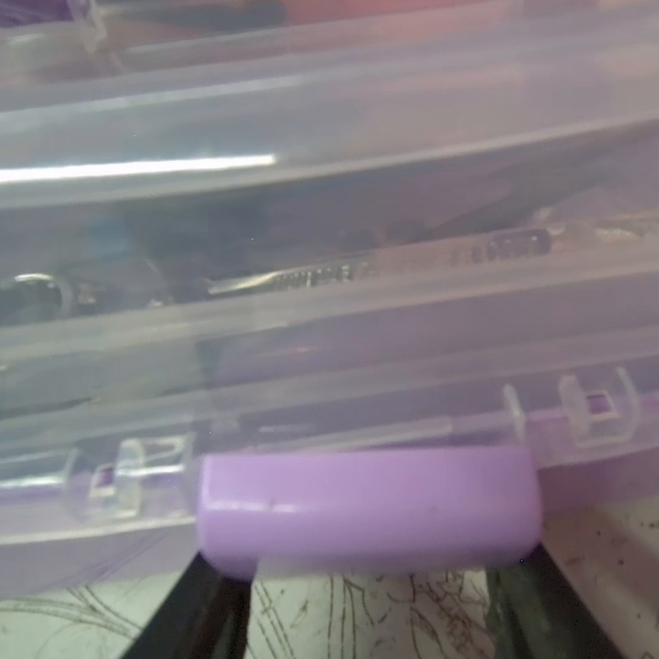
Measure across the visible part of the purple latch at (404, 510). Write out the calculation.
True size ≈ 4.7 cm
Edges: (197, 517), (541, 507)
Size in pixels = sqrt((541 - 197)^2 + (517 - 507)^2) = 344 px
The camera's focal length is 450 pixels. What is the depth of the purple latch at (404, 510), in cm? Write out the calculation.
Depth = focal length * true size / size in pixels = 450 * 4.7 / 344 = 6.1 cm
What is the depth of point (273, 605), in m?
0.125
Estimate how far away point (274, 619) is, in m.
0.123
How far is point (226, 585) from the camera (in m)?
0.074
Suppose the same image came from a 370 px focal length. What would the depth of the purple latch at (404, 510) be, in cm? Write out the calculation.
Depth = focal length * true size / size in pixels = 370 * 4.7 / 344 = 5.1 cm
